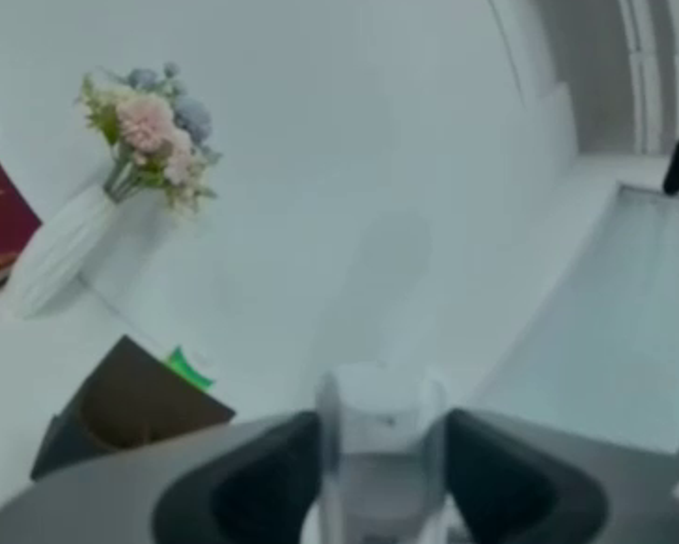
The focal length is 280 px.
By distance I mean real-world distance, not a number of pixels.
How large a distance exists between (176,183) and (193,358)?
0.317 meters

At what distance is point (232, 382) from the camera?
2.159 ft

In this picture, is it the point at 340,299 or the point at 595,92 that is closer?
the point at 340,299

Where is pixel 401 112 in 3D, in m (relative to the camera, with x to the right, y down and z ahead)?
(0.152, -0.416, 0.658)

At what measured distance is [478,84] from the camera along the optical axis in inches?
28.93

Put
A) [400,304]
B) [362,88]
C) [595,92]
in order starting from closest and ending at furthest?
[362,88]
[400,304]
[595,92]

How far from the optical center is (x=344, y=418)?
8.5cm

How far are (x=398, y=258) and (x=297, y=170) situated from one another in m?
0.362

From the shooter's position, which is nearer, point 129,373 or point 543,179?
point 129,373

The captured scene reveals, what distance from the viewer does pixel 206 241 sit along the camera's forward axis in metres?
0.556

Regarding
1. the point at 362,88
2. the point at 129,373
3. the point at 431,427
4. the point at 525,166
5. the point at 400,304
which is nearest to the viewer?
the point at 431,427

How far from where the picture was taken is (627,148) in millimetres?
960

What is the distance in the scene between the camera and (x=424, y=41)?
0.621m

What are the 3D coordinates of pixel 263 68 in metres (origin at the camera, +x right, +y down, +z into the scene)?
(-0.165, -0.416, 0.503)

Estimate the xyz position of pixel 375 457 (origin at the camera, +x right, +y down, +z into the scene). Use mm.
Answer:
(11, 62, 83)

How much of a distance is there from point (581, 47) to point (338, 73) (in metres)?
1.611

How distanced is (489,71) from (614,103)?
4.805ft

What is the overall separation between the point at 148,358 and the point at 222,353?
398 millimetres

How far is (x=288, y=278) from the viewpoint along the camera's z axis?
0.653 m

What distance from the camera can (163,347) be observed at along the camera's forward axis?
568 mm

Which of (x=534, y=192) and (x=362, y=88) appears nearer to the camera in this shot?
(x=362, y=88)

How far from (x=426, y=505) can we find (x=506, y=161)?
1098 mm

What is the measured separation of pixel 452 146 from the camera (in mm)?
753
